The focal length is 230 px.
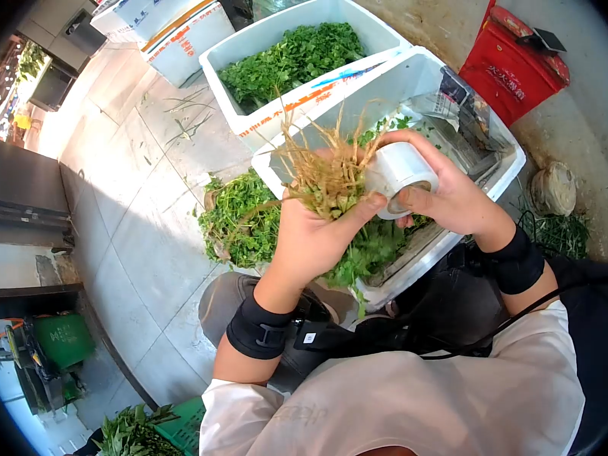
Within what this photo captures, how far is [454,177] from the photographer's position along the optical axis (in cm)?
18.3

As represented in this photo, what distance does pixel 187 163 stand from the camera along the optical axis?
0.865 m

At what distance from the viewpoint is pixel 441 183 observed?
19.1 cm

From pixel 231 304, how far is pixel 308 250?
6.72 inches

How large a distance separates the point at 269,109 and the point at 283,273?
0.461 meters

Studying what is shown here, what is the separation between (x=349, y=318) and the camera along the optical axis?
70.9 centimetres

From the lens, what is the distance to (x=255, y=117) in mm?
528

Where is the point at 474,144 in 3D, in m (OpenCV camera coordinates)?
(0.517, -0.254, 0.537)

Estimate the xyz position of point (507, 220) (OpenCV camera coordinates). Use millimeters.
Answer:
(219, -8, 181)

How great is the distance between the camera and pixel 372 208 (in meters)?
0.177

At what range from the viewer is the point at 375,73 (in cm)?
46.0

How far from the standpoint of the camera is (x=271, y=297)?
9.09 inches

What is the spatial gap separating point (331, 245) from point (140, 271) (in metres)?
1.032

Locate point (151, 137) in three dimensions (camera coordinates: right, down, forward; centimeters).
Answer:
(-75.2, -44.0, 90.2)

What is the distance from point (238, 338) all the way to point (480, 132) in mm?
731

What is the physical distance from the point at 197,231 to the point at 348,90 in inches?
28.49

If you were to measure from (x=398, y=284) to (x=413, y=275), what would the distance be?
37 mm

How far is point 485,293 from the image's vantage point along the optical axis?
0.271 metres
